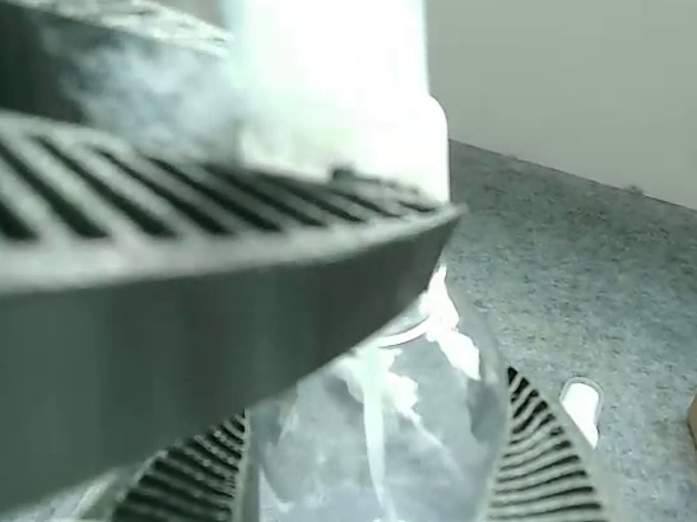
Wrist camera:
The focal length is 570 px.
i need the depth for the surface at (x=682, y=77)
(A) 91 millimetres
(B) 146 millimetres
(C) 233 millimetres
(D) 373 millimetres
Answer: D
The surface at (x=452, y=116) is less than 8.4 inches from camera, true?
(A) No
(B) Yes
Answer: A
